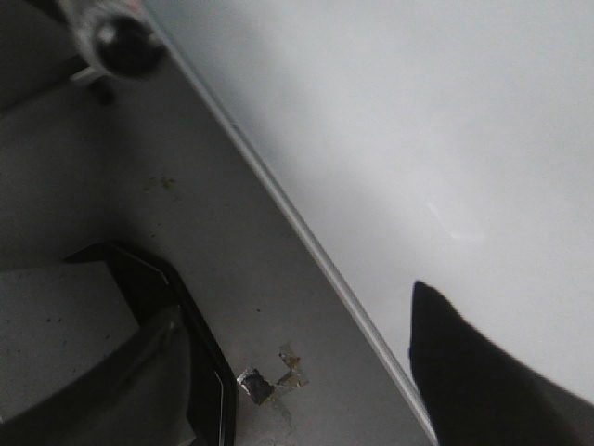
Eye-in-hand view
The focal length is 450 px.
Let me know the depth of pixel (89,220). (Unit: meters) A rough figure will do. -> about 1.02 m
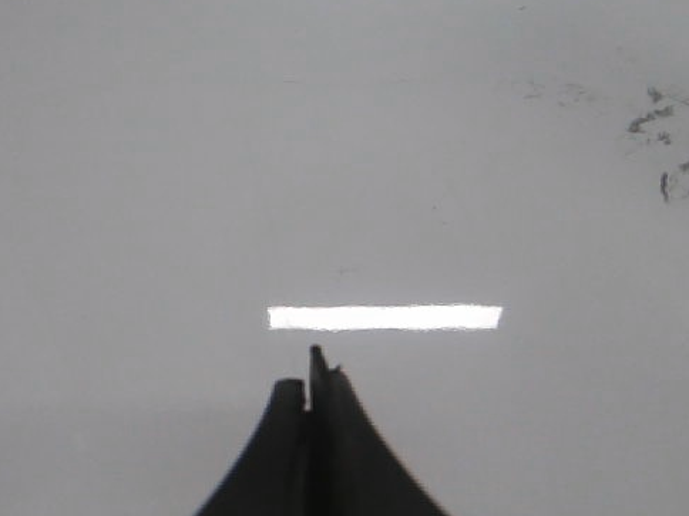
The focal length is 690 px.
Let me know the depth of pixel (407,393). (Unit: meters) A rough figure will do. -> about 0.33 m
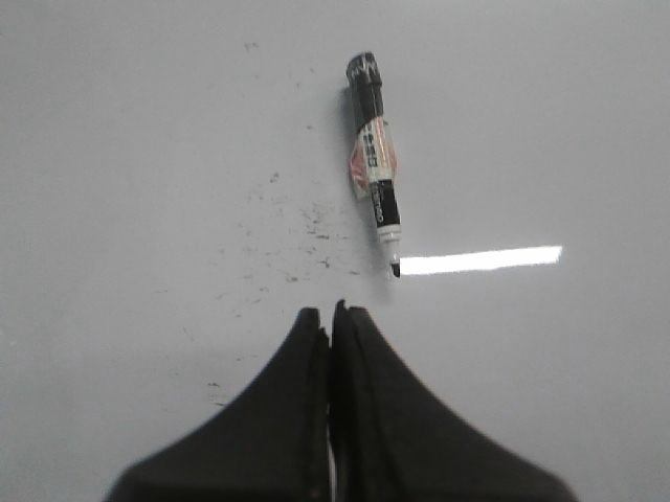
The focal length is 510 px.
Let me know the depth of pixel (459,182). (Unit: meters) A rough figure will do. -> about 0.34 m
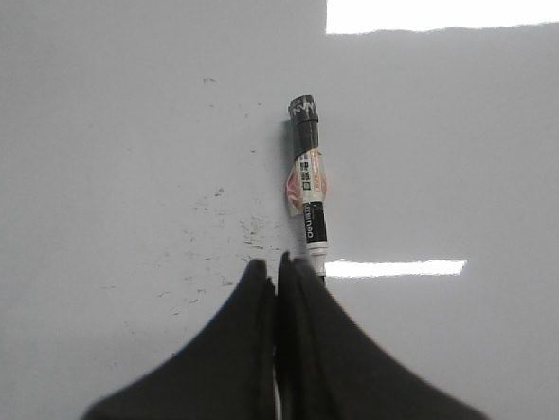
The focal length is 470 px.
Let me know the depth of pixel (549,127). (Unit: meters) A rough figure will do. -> about 0.36 m
